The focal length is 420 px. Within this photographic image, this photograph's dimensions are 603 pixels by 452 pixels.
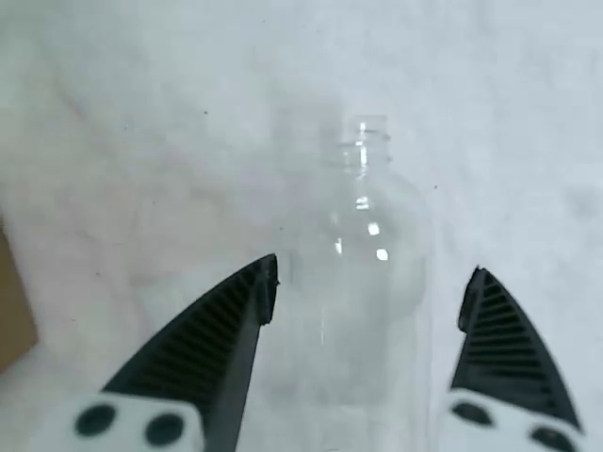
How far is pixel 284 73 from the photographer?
0.136 m

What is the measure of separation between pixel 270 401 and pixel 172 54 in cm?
12.9

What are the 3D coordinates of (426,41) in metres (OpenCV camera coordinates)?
(0.036, -0.057, 0.133)

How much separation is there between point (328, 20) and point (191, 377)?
109 millimetres

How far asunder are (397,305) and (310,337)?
0.034 meters

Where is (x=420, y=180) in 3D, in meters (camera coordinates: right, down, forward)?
(0.037, -0.015, 0.143)

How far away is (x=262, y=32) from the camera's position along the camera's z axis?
134mm

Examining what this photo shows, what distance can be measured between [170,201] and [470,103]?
0.346ft

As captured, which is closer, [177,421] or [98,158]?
[177,421]

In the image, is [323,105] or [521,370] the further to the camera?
[323,105]

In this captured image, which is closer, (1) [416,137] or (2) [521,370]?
(2) [521,370]

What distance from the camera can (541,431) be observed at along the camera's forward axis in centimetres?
7.2

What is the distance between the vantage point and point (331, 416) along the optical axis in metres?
0.166

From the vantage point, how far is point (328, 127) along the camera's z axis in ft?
0.458

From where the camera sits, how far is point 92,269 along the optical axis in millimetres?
156

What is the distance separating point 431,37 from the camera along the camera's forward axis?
13.2cm

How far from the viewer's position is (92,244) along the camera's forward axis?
0.503 ft
